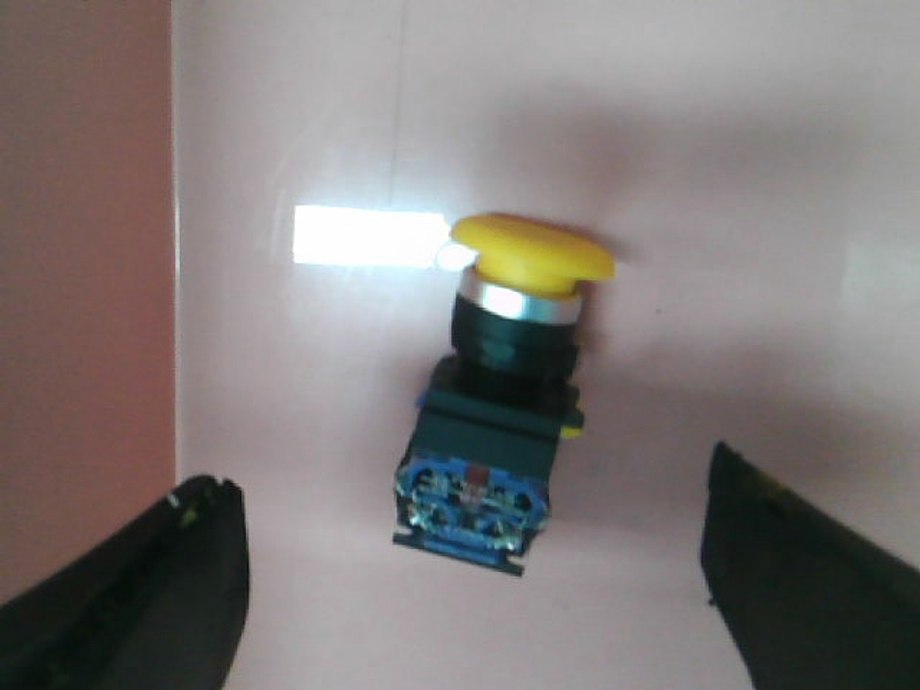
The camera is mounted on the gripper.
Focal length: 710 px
Need depth of the yellow cap at (532, 258) from the camera. No need to be exact. Tell me briefly.
=> It's roughly 15 centimeters from the lens.
If you measured the yellow cap at (532, 258) with a tape, what would you get along its longest side? No need to be exact. Tell me briefly.
=> About 4 centimeters, I think.
